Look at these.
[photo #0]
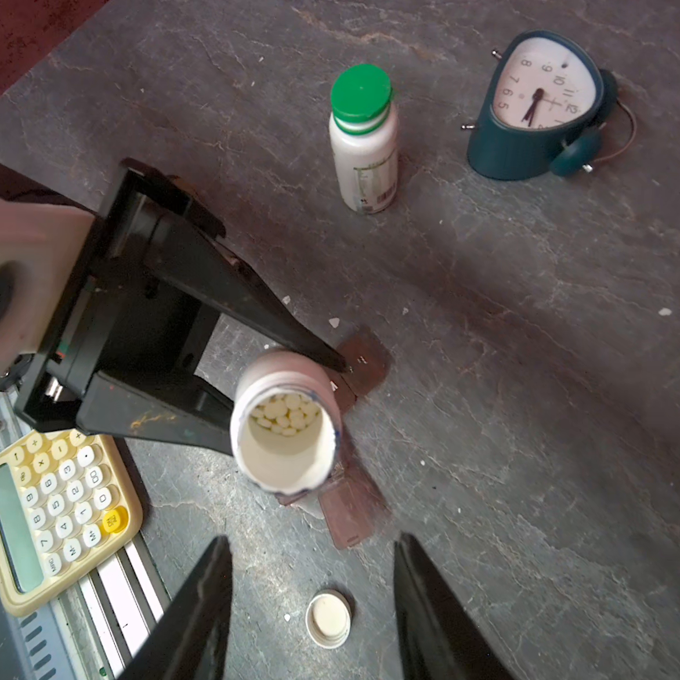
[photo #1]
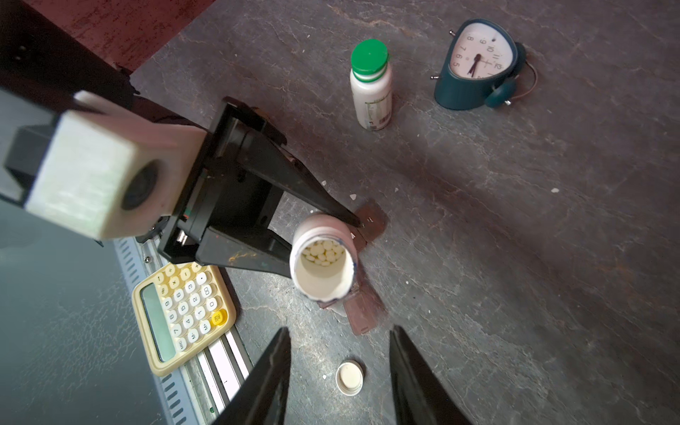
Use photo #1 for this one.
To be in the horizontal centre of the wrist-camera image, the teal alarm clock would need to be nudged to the left.
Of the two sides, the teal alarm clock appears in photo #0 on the right.
